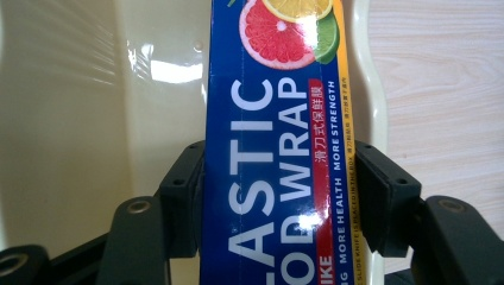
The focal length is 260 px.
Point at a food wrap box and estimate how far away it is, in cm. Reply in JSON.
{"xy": [282, 236], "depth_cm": 8.2}
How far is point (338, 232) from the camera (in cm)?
8.3
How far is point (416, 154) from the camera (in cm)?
31.5
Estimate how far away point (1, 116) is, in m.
0.093
